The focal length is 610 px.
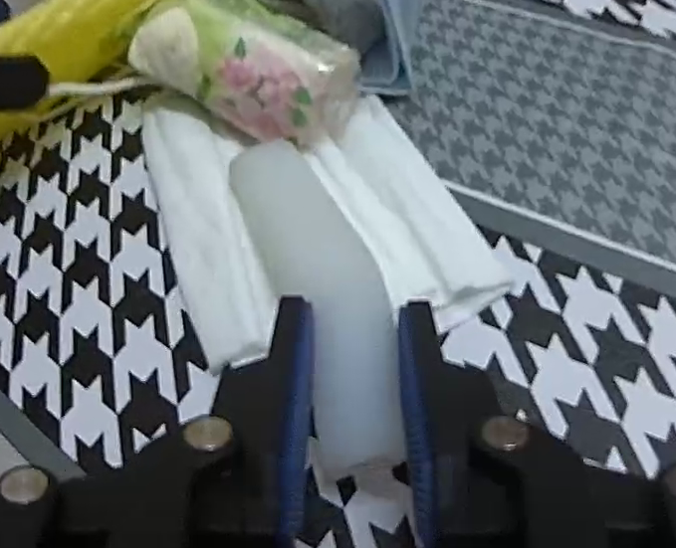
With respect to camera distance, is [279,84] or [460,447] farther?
[279,84]

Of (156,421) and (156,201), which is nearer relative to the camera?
(156,421)

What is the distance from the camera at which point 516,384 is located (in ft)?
0.470

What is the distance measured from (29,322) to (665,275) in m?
0.184

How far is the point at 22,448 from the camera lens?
14.5 centimetres

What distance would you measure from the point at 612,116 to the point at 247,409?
162mm

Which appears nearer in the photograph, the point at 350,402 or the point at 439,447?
the point at 439,447

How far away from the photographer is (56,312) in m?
0.169

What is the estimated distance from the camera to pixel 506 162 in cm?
18.4

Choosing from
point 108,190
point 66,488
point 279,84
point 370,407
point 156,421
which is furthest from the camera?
point 108,190

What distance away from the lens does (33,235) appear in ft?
0.615

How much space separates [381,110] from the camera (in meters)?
0.193

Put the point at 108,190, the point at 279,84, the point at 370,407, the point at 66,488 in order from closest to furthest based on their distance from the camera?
the point at 66,488
the point at 370,407
the point at 279,84
the point at 108,190

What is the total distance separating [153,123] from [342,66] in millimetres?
76

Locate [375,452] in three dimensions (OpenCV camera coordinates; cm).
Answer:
(0.7, 3.6, 12.1)

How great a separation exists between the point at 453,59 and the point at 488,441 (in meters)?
0.172

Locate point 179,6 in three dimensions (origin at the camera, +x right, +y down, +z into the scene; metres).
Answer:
(-0.054, -0.088, 0.186)

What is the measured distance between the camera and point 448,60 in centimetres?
21.6

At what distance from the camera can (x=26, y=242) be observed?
0.610ft

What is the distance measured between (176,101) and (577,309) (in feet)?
0.491

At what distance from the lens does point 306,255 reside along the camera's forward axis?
149mm

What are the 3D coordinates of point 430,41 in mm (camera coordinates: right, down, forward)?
(36, -90, 224)

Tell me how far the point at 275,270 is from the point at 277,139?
5.0 centimetres
